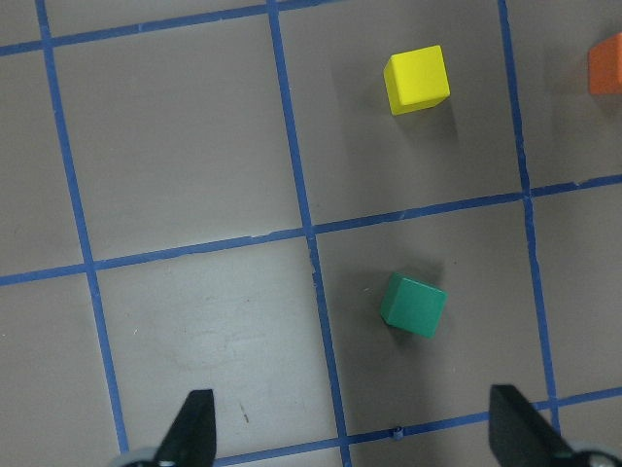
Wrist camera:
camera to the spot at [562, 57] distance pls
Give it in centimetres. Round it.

around 48 centimetres

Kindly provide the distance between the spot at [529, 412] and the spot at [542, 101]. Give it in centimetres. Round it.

around 45 centimetres

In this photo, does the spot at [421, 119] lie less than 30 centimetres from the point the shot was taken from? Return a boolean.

false

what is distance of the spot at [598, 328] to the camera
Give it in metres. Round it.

around 0.50 metres

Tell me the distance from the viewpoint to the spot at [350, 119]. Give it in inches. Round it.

around 19 inches

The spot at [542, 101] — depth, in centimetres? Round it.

around 49 centimetres

